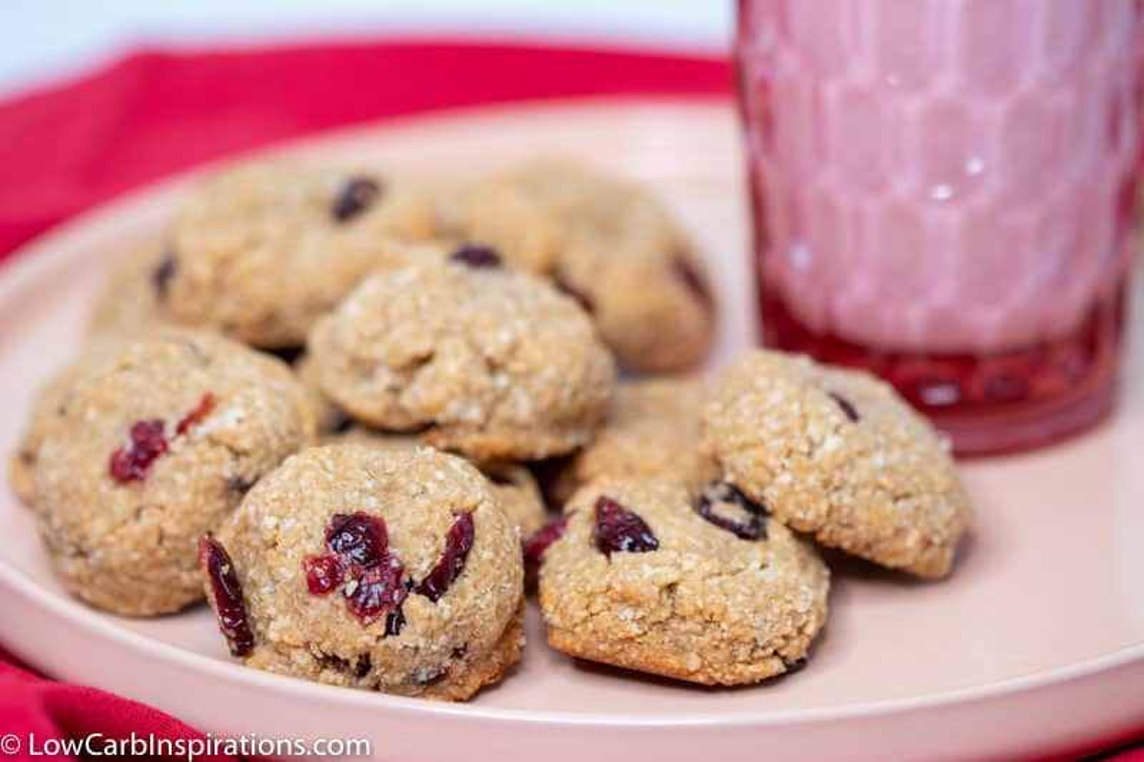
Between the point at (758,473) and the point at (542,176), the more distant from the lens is the point at (542,176).
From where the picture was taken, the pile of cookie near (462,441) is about 0.358 m away.
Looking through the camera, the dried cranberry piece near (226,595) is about 0.332 m away.
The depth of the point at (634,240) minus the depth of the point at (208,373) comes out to 0.066 m.
